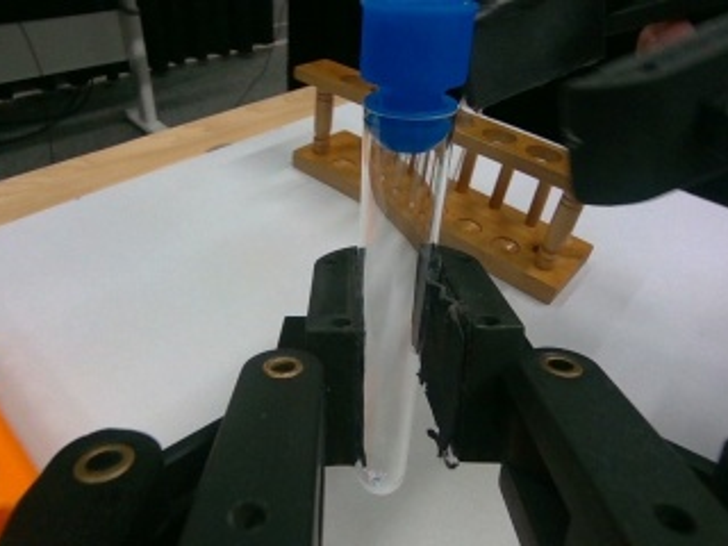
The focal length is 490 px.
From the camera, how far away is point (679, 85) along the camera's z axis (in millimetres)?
93

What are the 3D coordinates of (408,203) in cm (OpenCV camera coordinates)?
(0.6, -1.0, 6.8)

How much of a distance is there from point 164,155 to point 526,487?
0.464 m

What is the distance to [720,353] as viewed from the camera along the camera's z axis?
313mm

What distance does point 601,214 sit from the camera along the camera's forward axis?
16.69 inches

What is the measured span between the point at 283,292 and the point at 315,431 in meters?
0.253

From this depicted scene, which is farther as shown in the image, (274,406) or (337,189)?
(337,189)

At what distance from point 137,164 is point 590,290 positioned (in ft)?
1.285

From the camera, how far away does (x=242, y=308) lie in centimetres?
29.3

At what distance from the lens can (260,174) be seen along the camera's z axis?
41.2 centimetres

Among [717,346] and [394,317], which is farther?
[717,346]

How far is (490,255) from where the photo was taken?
0.340 m

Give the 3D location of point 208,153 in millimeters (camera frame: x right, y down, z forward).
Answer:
(-138, -105, 429)

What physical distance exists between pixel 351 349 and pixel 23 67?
1.794 metres

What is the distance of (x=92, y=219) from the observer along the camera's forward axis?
1.116 ft

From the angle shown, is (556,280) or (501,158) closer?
(501,158)

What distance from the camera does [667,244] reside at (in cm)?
40.1

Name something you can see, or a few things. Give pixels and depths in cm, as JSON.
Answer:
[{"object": "blue cap", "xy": [415, 119], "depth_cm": 6.0}]
